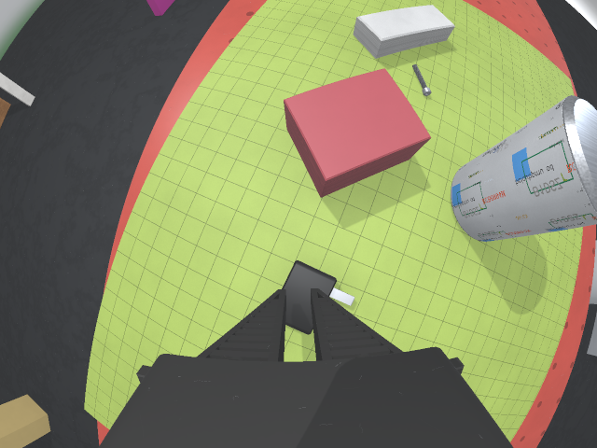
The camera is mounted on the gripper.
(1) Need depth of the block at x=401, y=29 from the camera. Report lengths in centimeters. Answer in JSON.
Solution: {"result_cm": 17.6}
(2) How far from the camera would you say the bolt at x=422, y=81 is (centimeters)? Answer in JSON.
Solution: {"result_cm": 19.1}
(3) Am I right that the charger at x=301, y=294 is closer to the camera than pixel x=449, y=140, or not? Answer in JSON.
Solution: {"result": true}
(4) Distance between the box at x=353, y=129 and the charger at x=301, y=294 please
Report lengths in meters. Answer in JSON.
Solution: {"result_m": 0.105}
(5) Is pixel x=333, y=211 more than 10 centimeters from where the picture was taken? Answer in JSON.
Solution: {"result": true}
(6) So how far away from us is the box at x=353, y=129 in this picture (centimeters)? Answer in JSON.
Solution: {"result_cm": 14.6}
